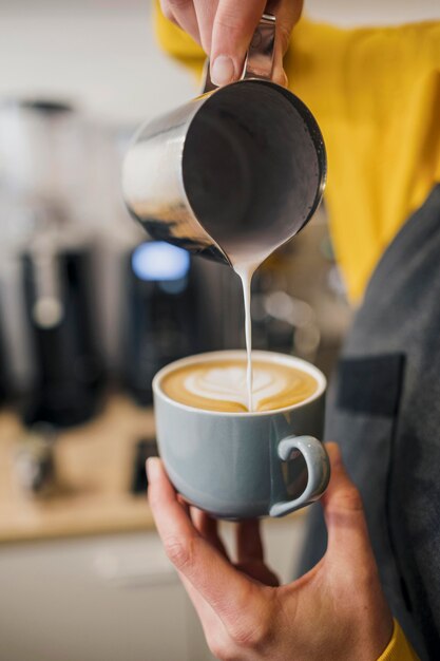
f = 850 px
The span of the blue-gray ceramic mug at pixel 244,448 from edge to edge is 9.7 centimetres.
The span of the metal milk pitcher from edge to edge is 9.9 centimetres.
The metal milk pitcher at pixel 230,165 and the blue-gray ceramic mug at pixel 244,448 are 17.1 centimetres apart.
